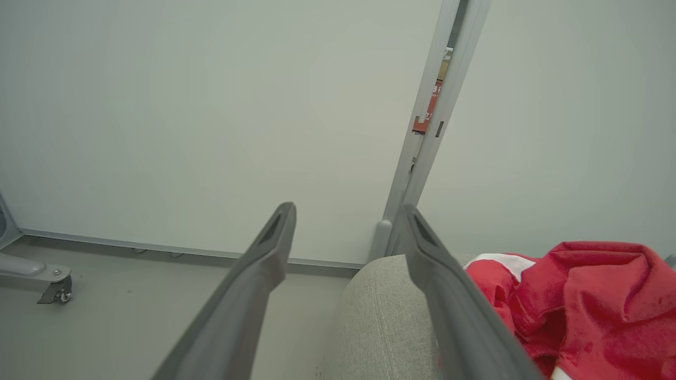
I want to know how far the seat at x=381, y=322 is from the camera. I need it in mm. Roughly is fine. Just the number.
305

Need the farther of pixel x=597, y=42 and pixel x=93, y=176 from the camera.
pixel x=93, y=176

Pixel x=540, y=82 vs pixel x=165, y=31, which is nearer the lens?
pixel x=165, y=31

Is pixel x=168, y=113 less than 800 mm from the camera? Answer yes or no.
yes

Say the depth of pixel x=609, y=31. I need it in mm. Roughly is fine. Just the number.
473

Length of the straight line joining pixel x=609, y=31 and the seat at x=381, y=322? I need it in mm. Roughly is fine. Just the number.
694

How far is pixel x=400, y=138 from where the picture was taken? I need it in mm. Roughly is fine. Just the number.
573

